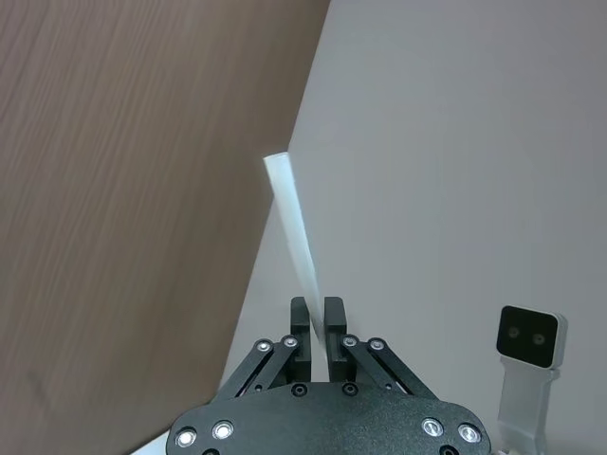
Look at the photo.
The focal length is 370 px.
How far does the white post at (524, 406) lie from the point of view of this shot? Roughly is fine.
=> 0.29 m.
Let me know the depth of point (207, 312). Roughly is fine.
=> 0.64 m.
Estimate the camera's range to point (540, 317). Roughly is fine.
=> 0.28 m.
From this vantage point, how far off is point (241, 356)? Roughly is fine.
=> 0.78 m.
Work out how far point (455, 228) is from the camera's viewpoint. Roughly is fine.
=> 0.70 m.
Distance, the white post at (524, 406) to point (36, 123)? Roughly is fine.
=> 0.45 m.
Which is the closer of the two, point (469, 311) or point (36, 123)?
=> Point (36, 123).
